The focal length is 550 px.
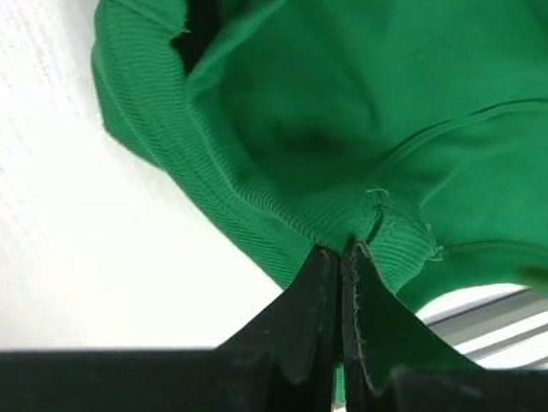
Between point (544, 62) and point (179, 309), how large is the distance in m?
0.196

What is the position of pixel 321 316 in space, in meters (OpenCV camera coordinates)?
(0.008, 0.018, 0.091)

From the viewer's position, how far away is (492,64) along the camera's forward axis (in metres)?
0.182

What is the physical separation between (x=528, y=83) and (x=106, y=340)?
224 millimetres

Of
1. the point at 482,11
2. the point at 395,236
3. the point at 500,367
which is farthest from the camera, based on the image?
the point at 482,11

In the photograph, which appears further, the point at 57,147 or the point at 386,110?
the point at 57,147

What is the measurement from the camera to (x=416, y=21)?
171 mm

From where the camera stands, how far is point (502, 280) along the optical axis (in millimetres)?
271

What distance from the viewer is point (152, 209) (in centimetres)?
24.5

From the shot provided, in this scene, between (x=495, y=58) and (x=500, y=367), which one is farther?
(x=495, y=58)

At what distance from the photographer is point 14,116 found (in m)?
0.216

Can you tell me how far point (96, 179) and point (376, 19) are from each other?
13.2cm

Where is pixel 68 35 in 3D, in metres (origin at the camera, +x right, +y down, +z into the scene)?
(-0.073, -0.061, 0.203)

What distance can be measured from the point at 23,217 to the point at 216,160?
4.52 inches

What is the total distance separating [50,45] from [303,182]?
10.5 cm

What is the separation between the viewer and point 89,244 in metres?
0.250

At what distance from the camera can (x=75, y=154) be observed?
0.745 ft

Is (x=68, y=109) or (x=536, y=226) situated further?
(x=536, y=226)

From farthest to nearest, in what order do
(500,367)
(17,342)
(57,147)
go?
(17,342)
(57,147)
(500,367)

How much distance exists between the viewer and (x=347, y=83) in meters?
0.183

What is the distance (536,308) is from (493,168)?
0.121 meters

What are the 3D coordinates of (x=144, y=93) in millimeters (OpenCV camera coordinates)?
(-36, -32, 159)

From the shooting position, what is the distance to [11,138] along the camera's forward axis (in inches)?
8.67
